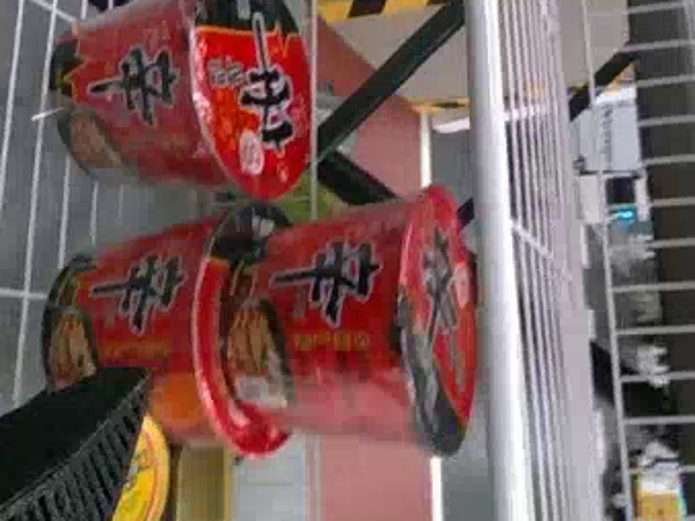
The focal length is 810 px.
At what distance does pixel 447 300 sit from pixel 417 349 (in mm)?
60

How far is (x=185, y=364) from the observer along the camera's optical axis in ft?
1.398

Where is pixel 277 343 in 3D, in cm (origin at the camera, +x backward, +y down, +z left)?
(-41.3, 4.0, 3.3)

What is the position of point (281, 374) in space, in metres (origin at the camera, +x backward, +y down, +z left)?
(-0.416, 0.055, 0.031)

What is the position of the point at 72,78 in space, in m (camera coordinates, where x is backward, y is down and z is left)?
(-0.485, -0.106, 0.158)

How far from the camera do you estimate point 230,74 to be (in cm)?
46.8

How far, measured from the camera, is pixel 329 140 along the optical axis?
0.748m

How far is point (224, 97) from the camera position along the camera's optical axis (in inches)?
18.26

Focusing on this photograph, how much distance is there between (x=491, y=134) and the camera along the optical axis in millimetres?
273

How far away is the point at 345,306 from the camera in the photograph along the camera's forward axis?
15.52 inches

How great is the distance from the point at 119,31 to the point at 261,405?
0.742ft

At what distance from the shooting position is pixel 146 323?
438 millimetres

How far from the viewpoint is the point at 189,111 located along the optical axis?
17.50 inches

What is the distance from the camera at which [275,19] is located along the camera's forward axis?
51.2 centimetres
